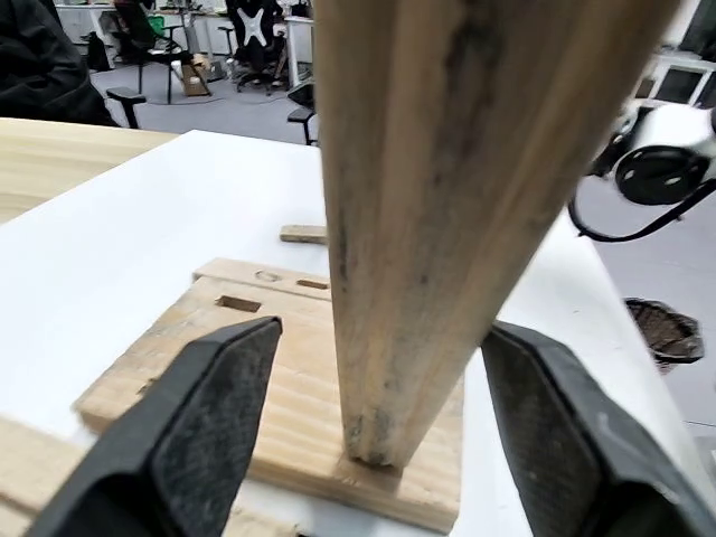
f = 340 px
**Question:** Roughly how far is the point at (427,318) from the point at (616,178) in the actual scene? (Unit: centimetres)
**Answer:** 33.3 centimetres

**Question:** How far does the camera sit from the point at (257,383)? (Unit: centimetres)
**Answer:** 8.4 centimetres

**Question:** What depth does the camera see the point at (427,318) at? (Unit: centimetres)
**Answer:** 7.0 centimetres

